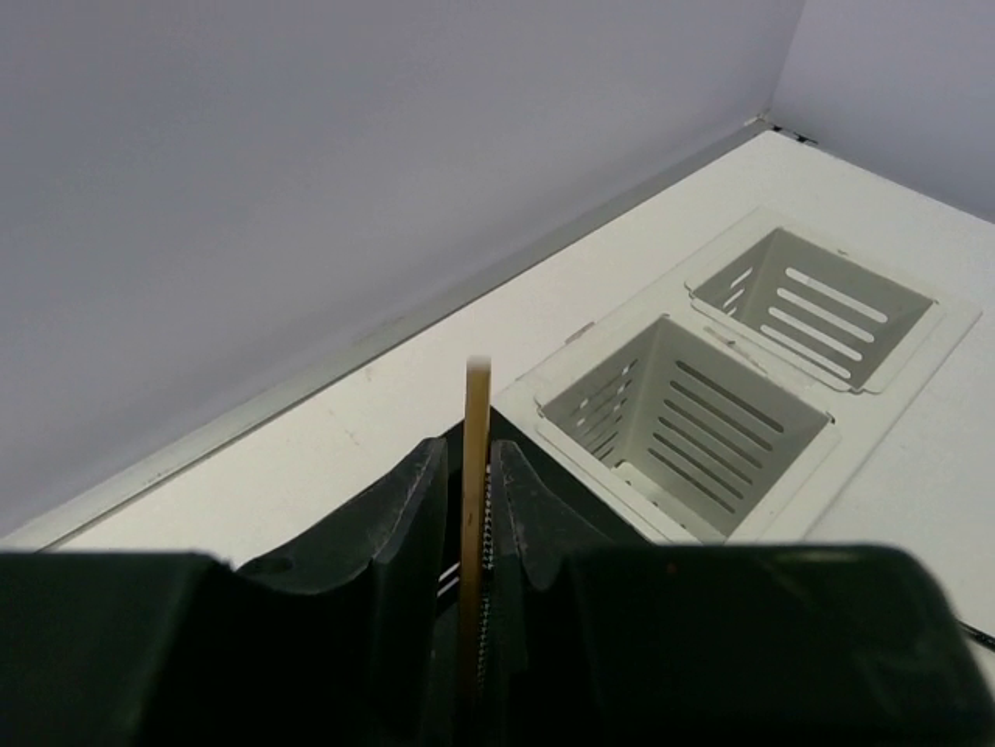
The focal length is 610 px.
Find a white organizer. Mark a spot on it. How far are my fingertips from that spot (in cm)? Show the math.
Where the fingertips would meet: pixel (468, 453), depth ~ 14.9 cm
White organizer: pixel (720, 405), depth ~ 25.2 cm
Forward = object depth - fingertip depth = 25.2 - 14.9 = 10.3 cm
Right of the fingertips ~ 10.1 cm
Down from the fingertips ~ -0.8 cm
Distance = sqrt(forward**2 + right**2 + down**2) = sqrt(10.3**2 + 10.1**2 + (-0.8)**2) = 14.4 cm
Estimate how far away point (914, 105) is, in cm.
55.8
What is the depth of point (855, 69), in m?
0.580
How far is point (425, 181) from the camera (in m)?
0.393
